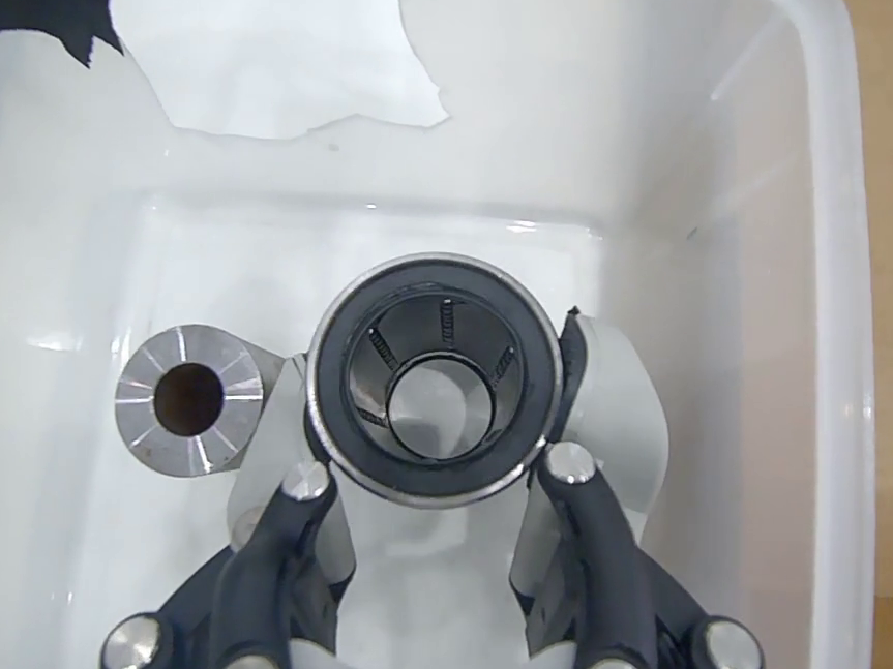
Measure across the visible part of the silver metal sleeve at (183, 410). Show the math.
Actual span ≈ 3.8 cm
Edge pixels: (155, 471), (222, 329)
Apparent span = √((222 − 155)² + (471 − 329)²) = 157 px
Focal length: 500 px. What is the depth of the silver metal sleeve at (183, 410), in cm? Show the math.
Depth = focal length × actual span ÷ apparent span = 500 × 3.8 ÷ 157 = 12.1 cm
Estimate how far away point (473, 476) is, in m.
0.10
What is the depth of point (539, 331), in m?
0.11
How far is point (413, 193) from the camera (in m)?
0.17
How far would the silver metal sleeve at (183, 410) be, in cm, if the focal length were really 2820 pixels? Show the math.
Depth = focal length × actual span ÷ apparent span = 2820 × 3.8 ÷ 157 = 68.3 cm
